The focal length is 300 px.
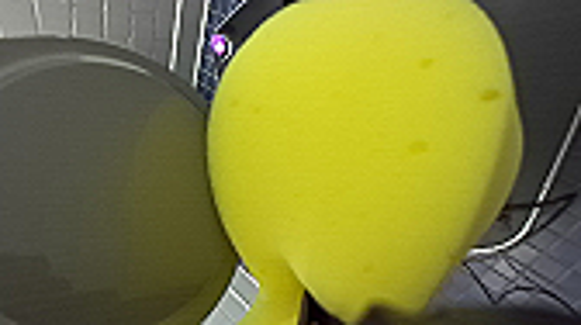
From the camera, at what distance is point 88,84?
0.109m

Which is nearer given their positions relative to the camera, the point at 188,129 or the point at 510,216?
the point at 188,129

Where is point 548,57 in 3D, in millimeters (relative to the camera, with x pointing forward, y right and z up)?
(341, 303, 123)

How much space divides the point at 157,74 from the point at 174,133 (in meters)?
0.028

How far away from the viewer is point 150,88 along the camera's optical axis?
4.86 inches

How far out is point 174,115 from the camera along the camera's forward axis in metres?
0.128

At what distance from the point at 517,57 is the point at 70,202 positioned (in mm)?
453

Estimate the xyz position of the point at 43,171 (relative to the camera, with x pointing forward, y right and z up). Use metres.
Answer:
(0.097, -0.077, -0.002)

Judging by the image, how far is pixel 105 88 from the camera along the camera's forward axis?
0.112 m

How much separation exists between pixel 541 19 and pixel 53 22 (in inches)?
37.56

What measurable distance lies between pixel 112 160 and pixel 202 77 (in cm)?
105.5

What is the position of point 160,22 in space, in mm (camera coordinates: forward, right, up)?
(901, -364, 428)

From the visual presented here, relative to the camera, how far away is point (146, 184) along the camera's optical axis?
0.117m

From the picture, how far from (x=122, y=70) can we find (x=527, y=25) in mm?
429

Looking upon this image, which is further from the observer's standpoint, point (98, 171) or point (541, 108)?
point (541, 108)

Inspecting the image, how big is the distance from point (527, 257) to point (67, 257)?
84.2cm

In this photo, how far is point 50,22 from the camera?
72.7 cm

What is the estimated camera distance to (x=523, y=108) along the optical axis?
35.9cm

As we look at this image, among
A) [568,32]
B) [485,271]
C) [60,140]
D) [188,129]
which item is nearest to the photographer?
[60,140]

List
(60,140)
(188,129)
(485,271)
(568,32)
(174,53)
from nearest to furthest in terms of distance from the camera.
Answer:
(60,140) < (188,129) < (568,32) < (485,271) < (174,53)

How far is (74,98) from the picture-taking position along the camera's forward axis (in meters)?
0.105

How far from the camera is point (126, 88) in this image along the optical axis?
0.117 m

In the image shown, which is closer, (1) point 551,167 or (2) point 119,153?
(2) point 119,153
